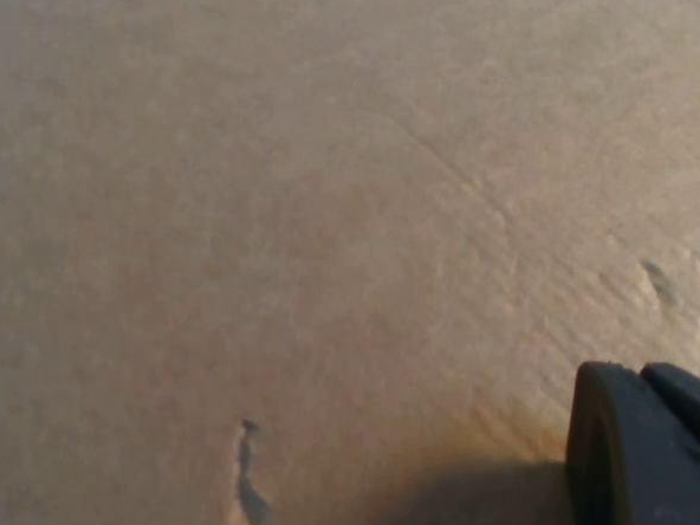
(1) Length of the straight line joining the point at <0, 5> and the point at <445, 361>?
A: 14.1 cm B: 3.7 cm C: 9.0 cm D: 5.7 cm
Solution: A
(2) Is the point at <422, 37> more remote from the camera than the point at <219, 297>?
A: No B: Yes
Solution: B
(3) Which is at a greater distance from the camera, the point at <38, 478> or the point at <0, 5>?
A: the point at <38, 478> B: the point at <0, 5>
Solution: B
(4) Find the depth of the point at <458, 134>.
A: 17.5 cm B: 35.2 cm
Solution: A
(5) The point at <219, 297> is how far from the point at <458, 134>?
A: 7.4 cm B: 16.3 cm
Solution: A
(6) The point at <445, 361> further away than the point at <365, 47>?
A: No B: Yes
Solution: A
(7) dist the point at <38, 478> to the point at <422, 37>?
A: 6.5 cm B: 14.4 cm C: 9.7 cm
Solution: B
